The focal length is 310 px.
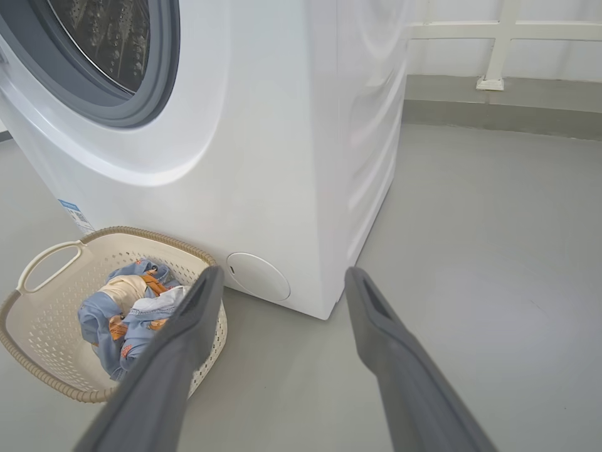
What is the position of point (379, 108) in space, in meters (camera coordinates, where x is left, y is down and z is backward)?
(-0.114, -0.172, -0.479)

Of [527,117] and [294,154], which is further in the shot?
[527,117]

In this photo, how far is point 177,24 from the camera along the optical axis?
0.948 feet

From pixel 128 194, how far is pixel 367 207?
1.299 ft

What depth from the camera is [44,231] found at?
75.9cm

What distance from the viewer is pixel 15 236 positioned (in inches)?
29.83

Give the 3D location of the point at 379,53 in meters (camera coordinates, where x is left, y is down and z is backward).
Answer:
(-0.098, -0.218, -0.413)

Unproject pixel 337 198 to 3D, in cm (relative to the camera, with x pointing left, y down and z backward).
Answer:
(-4.2, -3.3, -37.3)

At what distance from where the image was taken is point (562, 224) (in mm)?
625

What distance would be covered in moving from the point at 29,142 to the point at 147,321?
400mm

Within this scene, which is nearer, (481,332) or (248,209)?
(248,209)

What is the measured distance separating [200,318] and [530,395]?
1.592 feet

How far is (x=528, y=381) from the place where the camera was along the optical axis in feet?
1.327

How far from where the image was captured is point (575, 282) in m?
0.519

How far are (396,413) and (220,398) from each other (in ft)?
1.370

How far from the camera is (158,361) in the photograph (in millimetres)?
65

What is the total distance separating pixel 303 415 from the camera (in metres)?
0.387

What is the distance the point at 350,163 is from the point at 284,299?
0.740 feet

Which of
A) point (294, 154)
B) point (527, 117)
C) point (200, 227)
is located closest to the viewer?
point (294, 154)

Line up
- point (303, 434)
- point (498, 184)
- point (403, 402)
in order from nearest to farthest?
point (403, 402)
point (303, 434)
point (498, 184)

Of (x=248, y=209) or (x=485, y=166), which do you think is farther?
(x=485, y=166)

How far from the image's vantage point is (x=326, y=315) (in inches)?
18.37

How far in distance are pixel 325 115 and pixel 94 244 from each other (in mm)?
447
